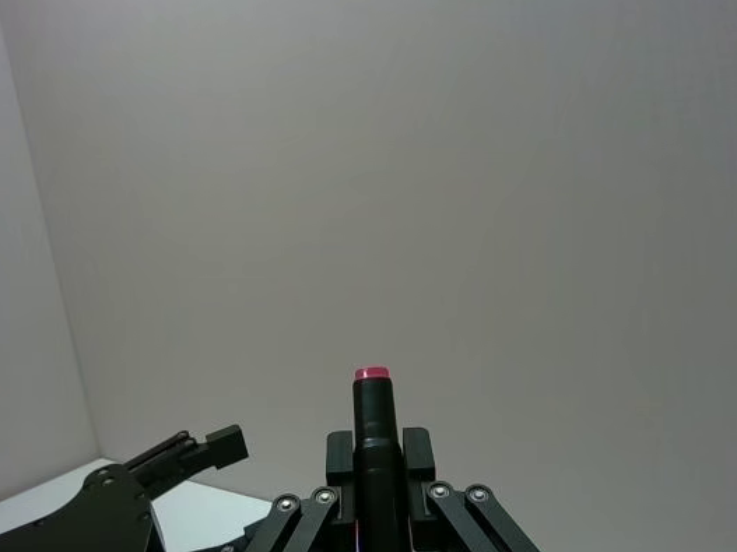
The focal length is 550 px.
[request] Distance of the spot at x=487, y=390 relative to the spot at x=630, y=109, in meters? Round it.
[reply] 0.22 meters
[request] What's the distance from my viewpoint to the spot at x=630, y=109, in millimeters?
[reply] 331 millimeters
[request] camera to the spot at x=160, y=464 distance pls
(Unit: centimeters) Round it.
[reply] 28 centimeters
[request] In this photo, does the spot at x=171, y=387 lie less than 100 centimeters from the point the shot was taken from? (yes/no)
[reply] yes
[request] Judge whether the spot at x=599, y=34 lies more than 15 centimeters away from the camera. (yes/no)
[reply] yes
